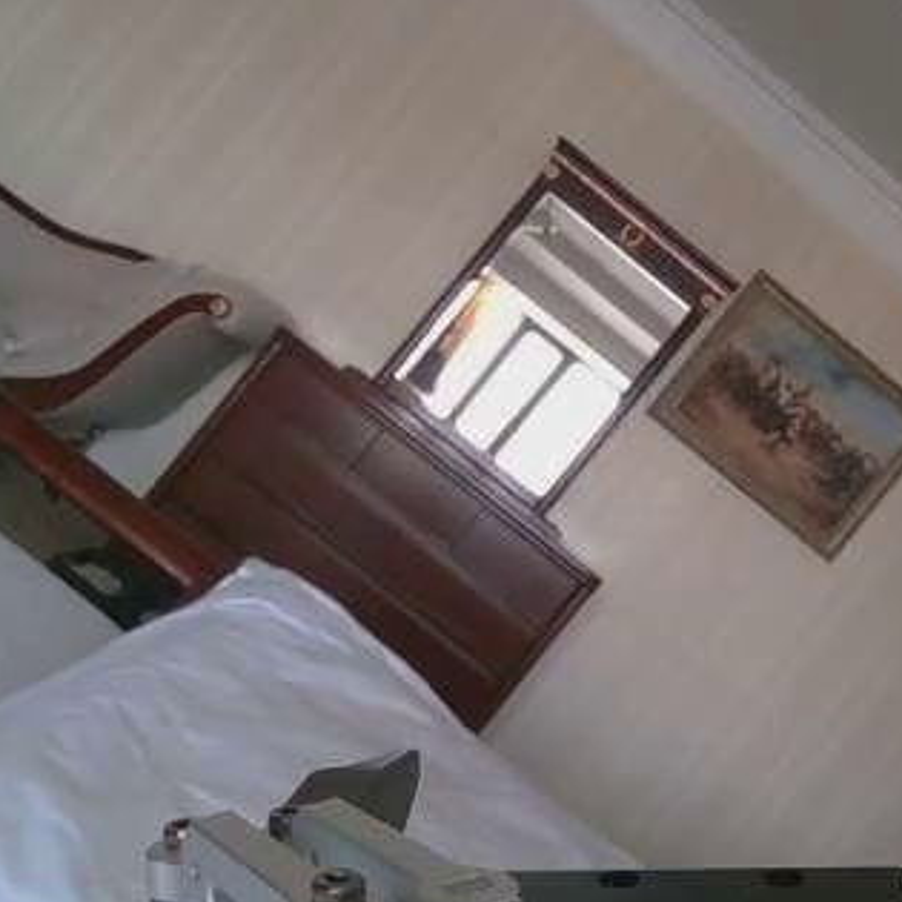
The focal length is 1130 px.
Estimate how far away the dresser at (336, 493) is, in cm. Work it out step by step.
Physical size ≈ 112.7 cm
Edges: (219, 413), (549, 641)
Size in the image = √((549 − 219)² + (641 − 413)²) = 401 px
Depth = focal length × physical size ÷ size in the image = 1130 × 112.7 ÷ 401 = 317.6 cm
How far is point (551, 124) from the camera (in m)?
3.638
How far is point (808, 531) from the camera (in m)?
3.772
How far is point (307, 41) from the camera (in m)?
3.551
